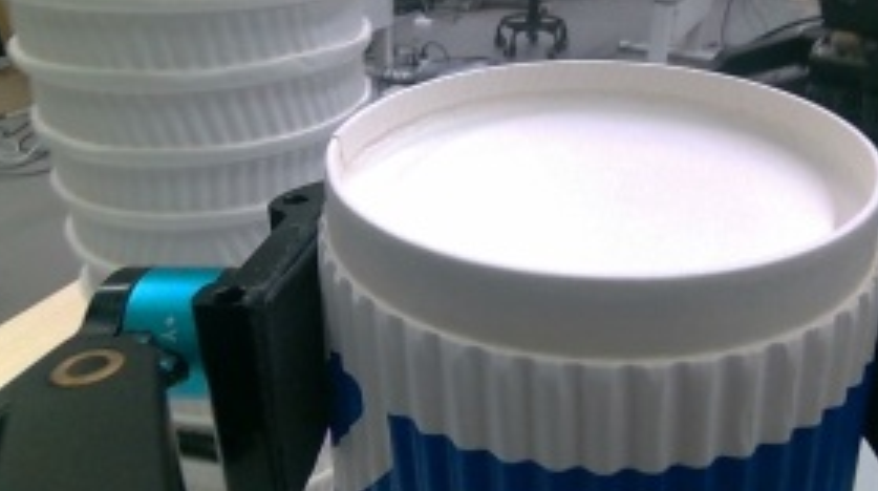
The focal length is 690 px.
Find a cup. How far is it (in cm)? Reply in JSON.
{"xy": [605, 360], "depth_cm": 6.0}
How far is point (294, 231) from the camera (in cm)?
8.9
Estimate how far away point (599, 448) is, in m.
0.062
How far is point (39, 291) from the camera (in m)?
1.501
